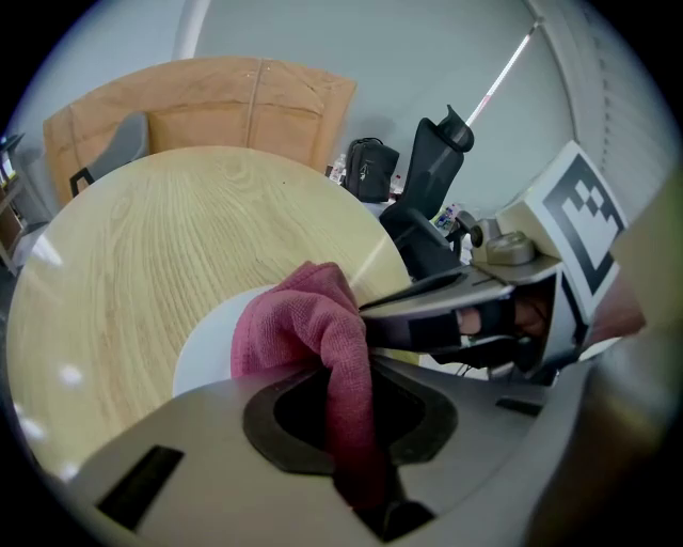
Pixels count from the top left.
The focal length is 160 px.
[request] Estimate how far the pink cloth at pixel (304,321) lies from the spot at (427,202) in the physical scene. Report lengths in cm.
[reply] approximately 101.8 centimetres
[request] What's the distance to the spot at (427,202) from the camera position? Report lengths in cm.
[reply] approximately 83.9 centimetres
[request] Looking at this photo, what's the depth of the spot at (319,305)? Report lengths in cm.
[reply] approximately 9.0 centimetres
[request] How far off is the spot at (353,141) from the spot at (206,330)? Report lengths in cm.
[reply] approximately 113.3 centimetres
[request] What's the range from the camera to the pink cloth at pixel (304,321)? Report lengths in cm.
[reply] approximately 8.7 centimetres
